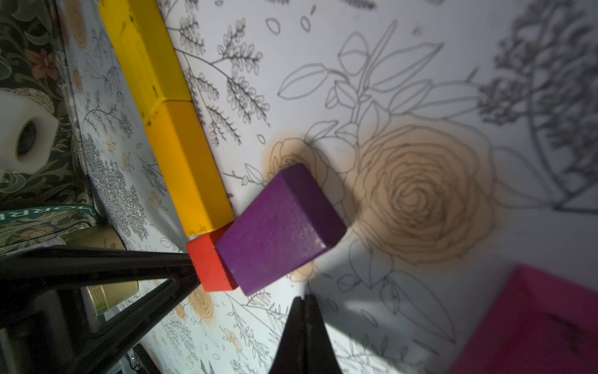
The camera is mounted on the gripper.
Give me the side offset to the orange block at (215, 275), measured from the fingertips.
[A] left by 2 inches
[B] right by 2 inches
A
The purple block at (289, 226): nearer than 4 inches to the end effector's fingertips?
[A] Yes
[B] No
A
To center the gripper on the yellow-orange block at (173, 127), go left or right?
[A] left
[B] right
A
How far from the camera would you say the orange block at (215, 275) is?
[A] 8 inches
[B] 2 inches
[C] 4 inches
[D] 15 inches
C
To aim straight at the yellow-orange block at (173, 127), how far up or down in the gripper's frame should the gripper travel?
[A] down by 3 inches
[B] up by 3 inches
B
